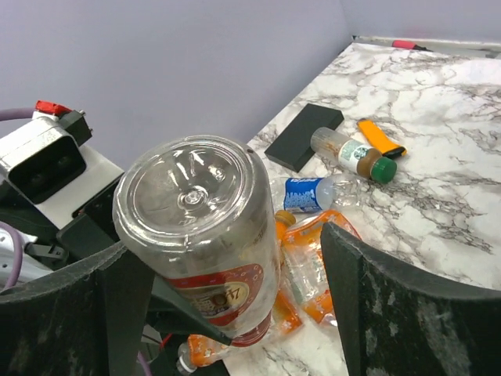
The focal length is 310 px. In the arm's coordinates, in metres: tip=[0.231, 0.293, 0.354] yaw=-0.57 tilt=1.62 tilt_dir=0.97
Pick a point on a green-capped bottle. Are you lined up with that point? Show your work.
Green-capped bottle: pixel (348, 152)
Where the gripper would land if it went straight down: (240, 230)
Offset right in the picture ≈ 0.045 m
Offset up in the picture ≈ 0.323 m
Picture right, in the arm's axes = (cos(yaw), sin(yaw)) = (cos(-0.57), sin(-0.57)) = (0.842, -0.540)
Picture up, in the arm's axes = (-sin(yaw), cos(yaw)) = (0.540, 0.842)
Move = offset right * picture right + offset up * picture up = 0.045 * (0.842, -0.540) + 0.323 * (0.540, 0.842) = (0.212, 0.248) m
Goal = tip + move = (0.231, 0.293) + (0.212, 0.248) = (0.443, 0.541) m
Distance to move = sqrt(0.212^2 + 0.248^2) = 0.326 m
Lined up (within 0.02 m)? 0.326 >= 0.02, so no
